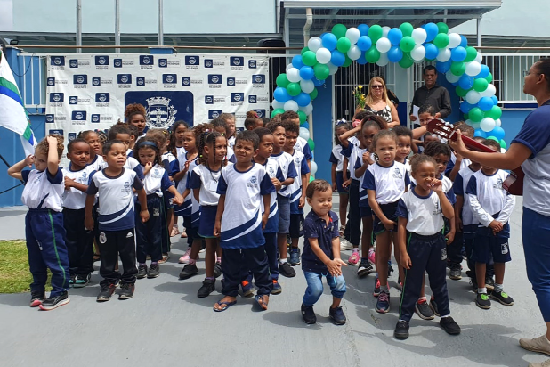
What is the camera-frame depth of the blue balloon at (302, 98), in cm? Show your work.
Edge pixels: (297, 103), (309, 94)
Real span across the view ≈ 24.7 cm
Span in the image = sqrt((309 - 297)^2 + (103 - 94)^2) = 15 px
Focal length ≈ 560 px
Depth = focal length * real span / span in the image = 560 * 24.7 / 15 = 922.1 cm
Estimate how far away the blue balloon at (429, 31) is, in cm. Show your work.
Edge pixels: (430, 22), (430, 41)
Real span across the view ≈ 29.9 cm
Span in the image = 41 - 22 = 19 px
Depth = focal length * real span / span in the image = 560 * 29.9 / 19 = 881.3 cm
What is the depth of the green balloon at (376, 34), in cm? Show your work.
Edge pixels: (373, 24), (373, 44)
Real span across the view ≈ 29.9 cm
Span in the image = 44 - 24 = 20 px
Depth = focal length * real span / span in the image = 560 * 29.9 / 20 = 837.2 cm
